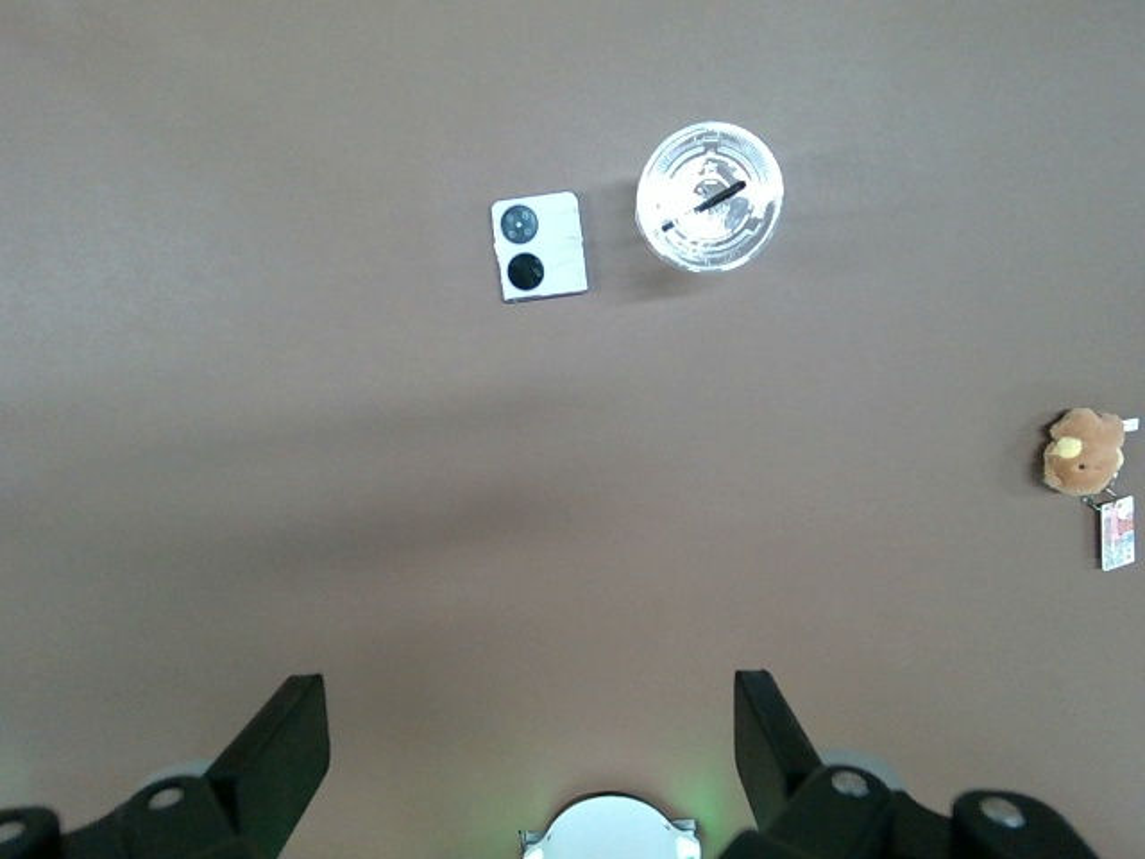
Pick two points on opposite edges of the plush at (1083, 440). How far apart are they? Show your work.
True span ≈ 7.9 cm
Edge pixels: (1080, 495), (1086, 408)
Span in pixels = √((1086 - 1080)² + (495 - 408)²) = 87 px
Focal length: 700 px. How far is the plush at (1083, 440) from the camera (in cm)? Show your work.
Depth = focal length × true span / span in pixels = 700 × 7.9 / 87 = 63.6 cm
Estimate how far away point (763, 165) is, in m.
0.453
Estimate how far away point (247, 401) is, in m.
0.641
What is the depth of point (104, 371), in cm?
63.7
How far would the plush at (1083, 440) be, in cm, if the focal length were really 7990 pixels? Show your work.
Depth = focal length × true span / span in pixels = 7990 × 7.9 / 87 = 725.5 cm
